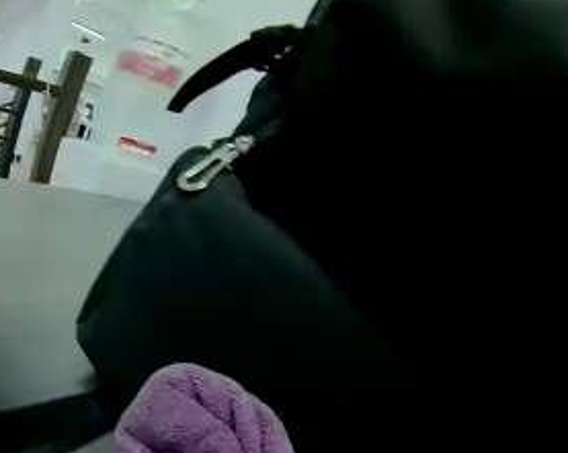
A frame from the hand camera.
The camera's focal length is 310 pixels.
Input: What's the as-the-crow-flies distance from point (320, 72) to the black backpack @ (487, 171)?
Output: 6.7 cm
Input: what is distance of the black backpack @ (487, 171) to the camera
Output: 8.8 cm
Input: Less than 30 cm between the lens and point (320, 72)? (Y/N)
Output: Y
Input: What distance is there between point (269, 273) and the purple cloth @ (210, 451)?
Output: 7.0 cm
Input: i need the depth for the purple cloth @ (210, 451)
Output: 7.6 cm
